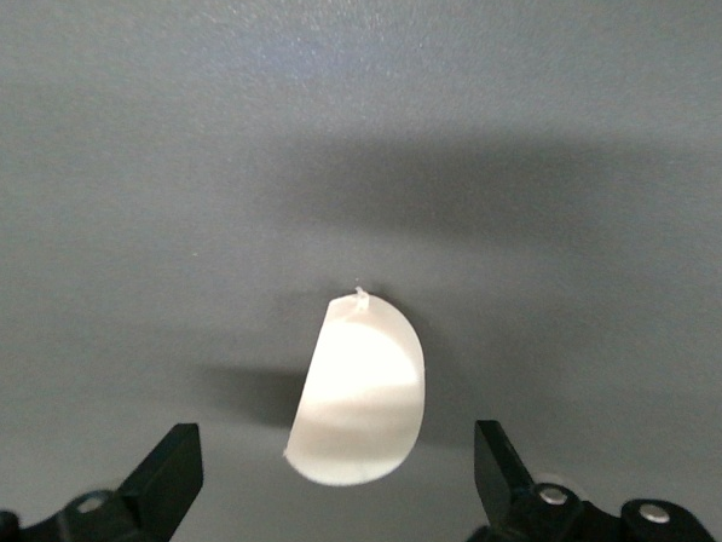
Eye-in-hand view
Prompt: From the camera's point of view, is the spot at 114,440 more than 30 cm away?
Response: nope

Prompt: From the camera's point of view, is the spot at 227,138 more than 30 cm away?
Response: nope

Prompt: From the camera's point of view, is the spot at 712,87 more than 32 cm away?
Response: nope

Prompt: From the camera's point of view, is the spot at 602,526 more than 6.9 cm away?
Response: yep

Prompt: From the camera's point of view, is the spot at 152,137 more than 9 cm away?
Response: yep

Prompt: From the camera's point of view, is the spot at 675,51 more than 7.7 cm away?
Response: yep

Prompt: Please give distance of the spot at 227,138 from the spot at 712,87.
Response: approx 15 cm

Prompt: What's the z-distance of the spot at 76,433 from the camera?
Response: It's about 21 cm away.

